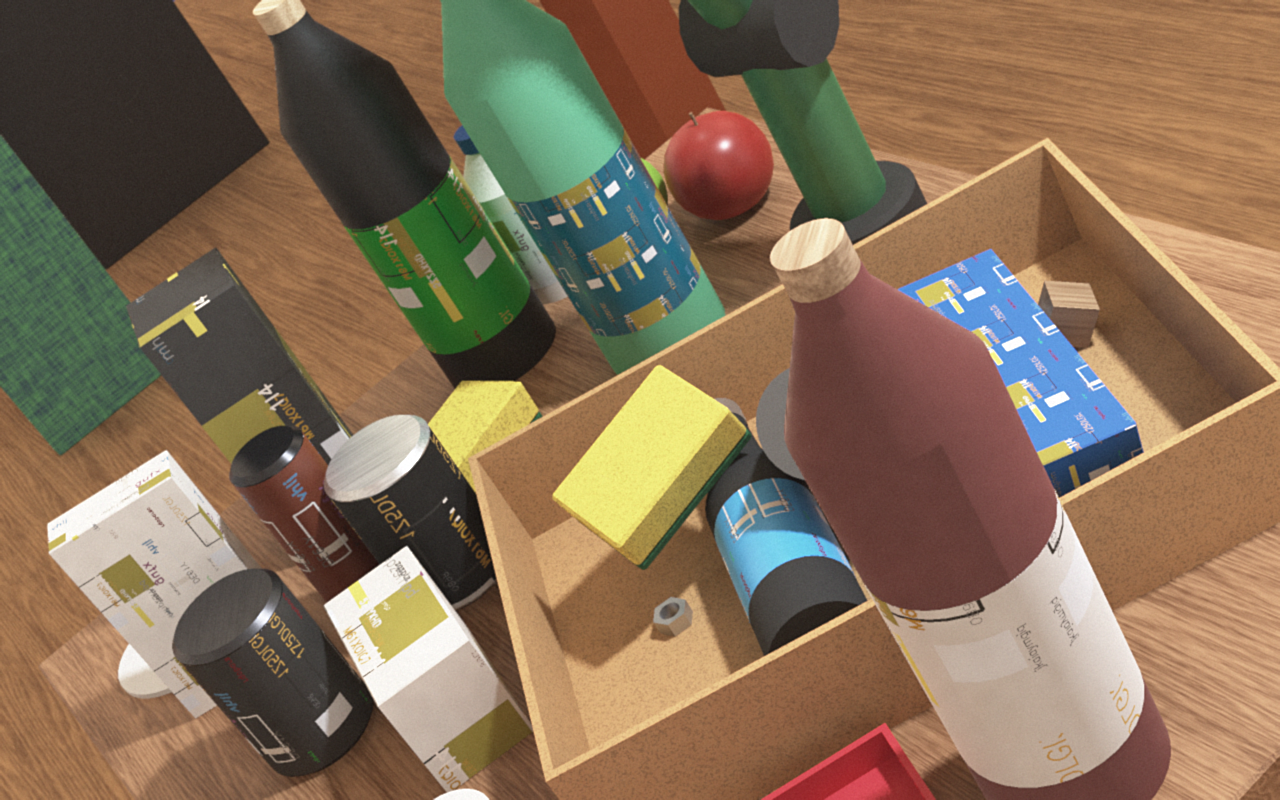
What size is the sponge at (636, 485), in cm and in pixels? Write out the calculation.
Physical size ≈ 9.7 cm
Endpoints: (597, 535), (707, 396)
Size in the image = √((707 − 597)² + (535 − 396)²) = 177 px
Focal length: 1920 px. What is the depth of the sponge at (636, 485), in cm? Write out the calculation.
Distance = focal length × physical size / size in the image = 1920 × 9.7 / 177 = 105.2 cm
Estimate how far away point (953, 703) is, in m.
0.811
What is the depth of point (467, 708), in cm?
104.9
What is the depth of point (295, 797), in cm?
112.8
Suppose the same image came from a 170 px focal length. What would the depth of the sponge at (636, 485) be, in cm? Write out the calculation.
Distance = focal length × physical size / size in the image = 170 × 9.7 / 177 = 9.3 cm
